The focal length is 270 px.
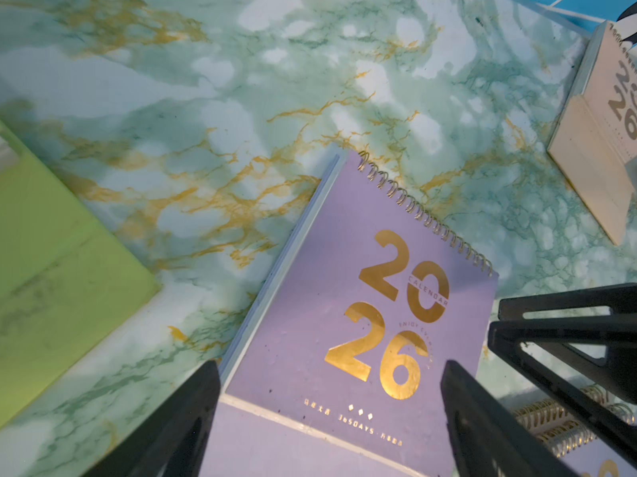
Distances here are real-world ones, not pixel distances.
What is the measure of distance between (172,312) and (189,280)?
0.62 inches

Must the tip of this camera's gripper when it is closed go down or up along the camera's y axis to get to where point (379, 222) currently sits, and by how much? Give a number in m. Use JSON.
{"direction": "up", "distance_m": 0.055}

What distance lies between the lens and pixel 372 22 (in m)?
0.19

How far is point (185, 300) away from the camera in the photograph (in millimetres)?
137

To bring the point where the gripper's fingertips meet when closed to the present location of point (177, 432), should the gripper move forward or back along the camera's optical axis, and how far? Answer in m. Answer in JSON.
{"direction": "back", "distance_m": 0.022}

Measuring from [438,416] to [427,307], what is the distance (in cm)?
6.5

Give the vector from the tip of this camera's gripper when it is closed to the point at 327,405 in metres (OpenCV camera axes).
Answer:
(0.003, 0.039, 0.052)

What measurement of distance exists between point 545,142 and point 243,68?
298mm

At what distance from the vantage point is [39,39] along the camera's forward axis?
0.389ft

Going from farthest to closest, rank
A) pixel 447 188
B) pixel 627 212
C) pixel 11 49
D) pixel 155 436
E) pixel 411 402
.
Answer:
pixel 627 212, pixel 447 188, pixel 411 402, pixel 11 49, pixel 155 436

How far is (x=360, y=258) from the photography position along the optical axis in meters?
0.16

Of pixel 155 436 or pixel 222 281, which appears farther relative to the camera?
pixel 222 281

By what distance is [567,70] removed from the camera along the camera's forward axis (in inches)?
11.41

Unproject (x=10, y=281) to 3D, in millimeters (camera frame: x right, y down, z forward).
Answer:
(-124, 16, 112)

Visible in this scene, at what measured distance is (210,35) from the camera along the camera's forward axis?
0.15 m

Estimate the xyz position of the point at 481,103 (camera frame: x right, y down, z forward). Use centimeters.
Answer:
(14.3, -11.2, 22.6)

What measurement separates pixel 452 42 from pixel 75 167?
273 mm

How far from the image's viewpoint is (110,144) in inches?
5.00

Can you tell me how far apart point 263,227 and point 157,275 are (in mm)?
56

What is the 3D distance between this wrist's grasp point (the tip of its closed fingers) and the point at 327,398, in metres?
0.06

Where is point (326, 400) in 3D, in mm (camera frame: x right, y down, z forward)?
(5, 82, 149)

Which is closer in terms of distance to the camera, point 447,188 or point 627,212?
point 447,188

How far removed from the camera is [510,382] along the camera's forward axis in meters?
0.22

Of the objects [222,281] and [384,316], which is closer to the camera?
[222,281]

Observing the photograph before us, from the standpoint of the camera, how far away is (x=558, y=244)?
0.26m

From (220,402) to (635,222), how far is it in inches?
19.87

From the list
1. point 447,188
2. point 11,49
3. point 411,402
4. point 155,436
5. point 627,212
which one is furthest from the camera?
point 627,212
